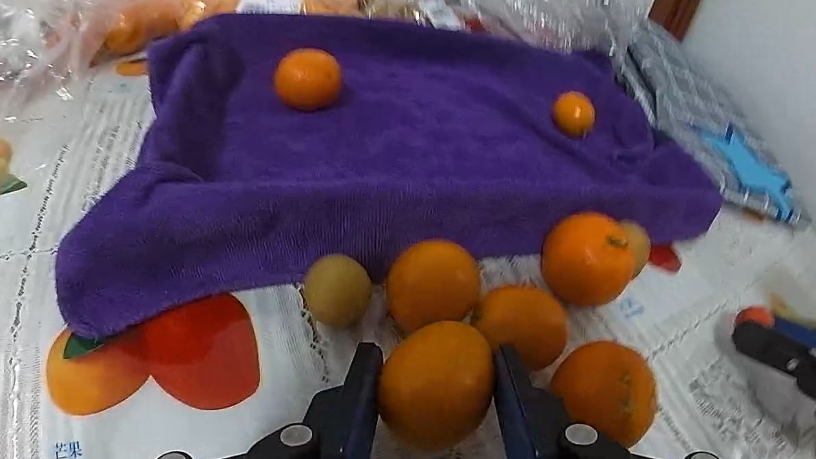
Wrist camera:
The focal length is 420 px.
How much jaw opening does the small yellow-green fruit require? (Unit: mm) 24 millimetres
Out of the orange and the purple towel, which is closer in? the orange
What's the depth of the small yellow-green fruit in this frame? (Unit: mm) 138 millimetres
